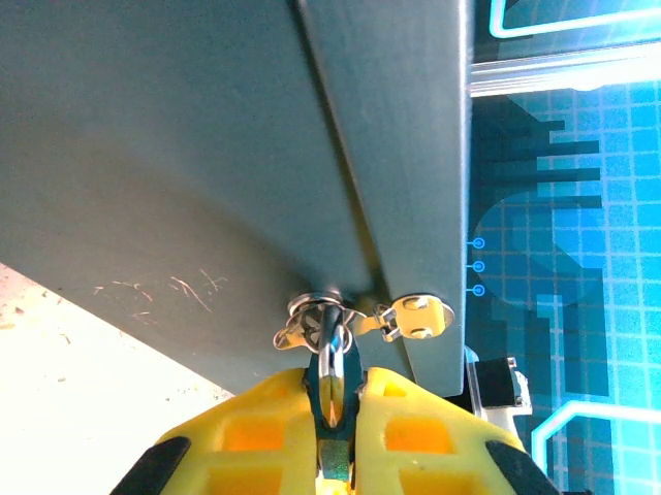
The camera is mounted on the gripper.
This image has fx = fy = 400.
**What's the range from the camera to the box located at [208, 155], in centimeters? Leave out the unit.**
5.3

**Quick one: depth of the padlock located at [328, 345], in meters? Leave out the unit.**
0.071

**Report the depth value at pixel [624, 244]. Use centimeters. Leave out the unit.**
56.7

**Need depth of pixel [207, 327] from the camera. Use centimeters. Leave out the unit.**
10.5

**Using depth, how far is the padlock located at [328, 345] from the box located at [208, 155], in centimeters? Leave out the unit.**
3.8

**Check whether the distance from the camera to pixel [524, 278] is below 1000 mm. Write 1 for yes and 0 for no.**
1

